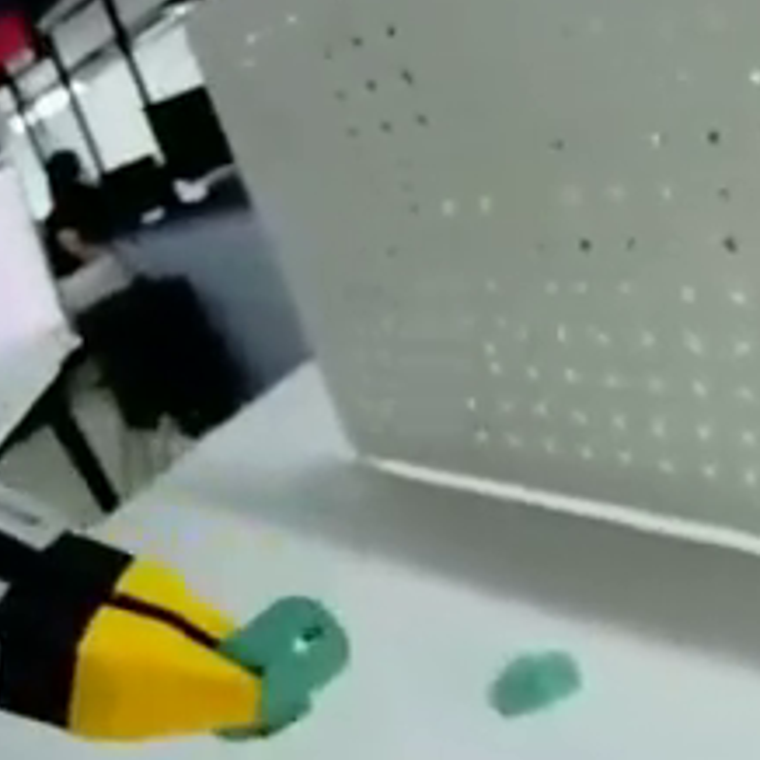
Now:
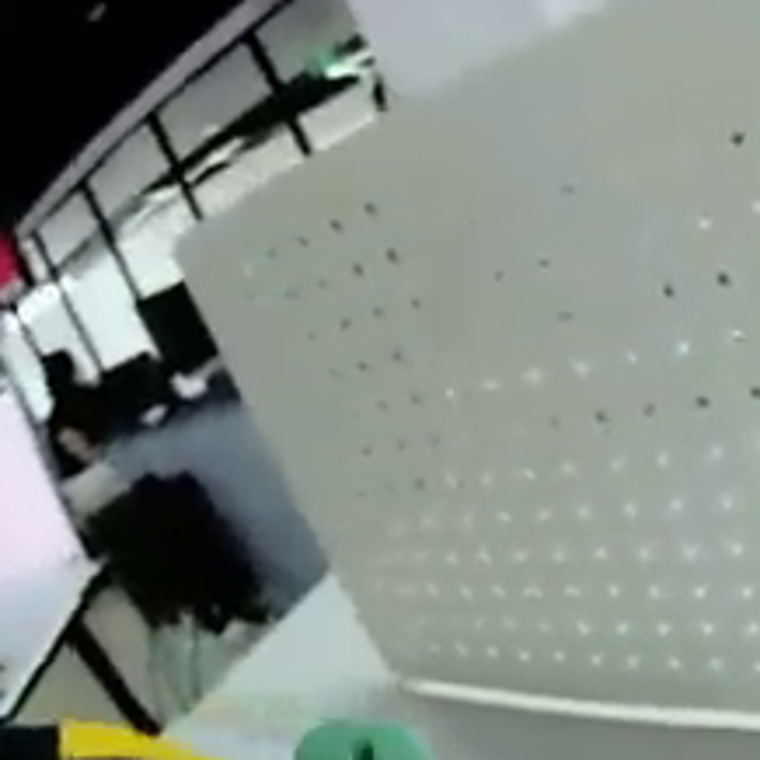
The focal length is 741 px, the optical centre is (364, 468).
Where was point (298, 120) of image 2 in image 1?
out of view
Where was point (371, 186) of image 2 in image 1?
out of view
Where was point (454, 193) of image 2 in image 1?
[471, 0]
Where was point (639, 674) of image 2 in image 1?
[595, 484]
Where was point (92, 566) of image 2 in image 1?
[72, 340]
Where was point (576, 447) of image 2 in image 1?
[557, 254]
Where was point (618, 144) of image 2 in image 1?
out of view
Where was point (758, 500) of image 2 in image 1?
[724, 332]
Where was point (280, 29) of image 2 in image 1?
out of view
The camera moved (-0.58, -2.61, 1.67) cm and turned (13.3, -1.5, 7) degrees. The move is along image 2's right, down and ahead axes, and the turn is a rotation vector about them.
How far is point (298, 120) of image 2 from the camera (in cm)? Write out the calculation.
In image 1: out of view, so can't triangulate
Depth by eye: about 379.0 cm
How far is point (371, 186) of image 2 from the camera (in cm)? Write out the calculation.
In image 1: out of view, so can't triangulate
Depth by eye: about 34.4 cm
